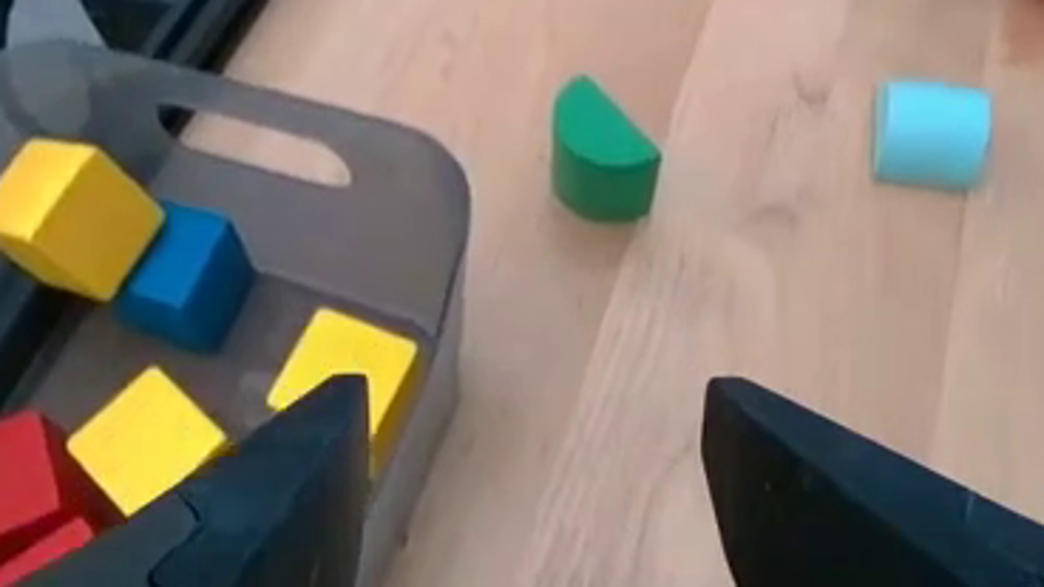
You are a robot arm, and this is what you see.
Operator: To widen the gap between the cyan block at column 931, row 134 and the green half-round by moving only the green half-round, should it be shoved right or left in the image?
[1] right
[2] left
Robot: 2
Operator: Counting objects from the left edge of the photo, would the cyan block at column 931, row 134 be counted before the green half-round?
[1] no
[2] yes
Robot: 1
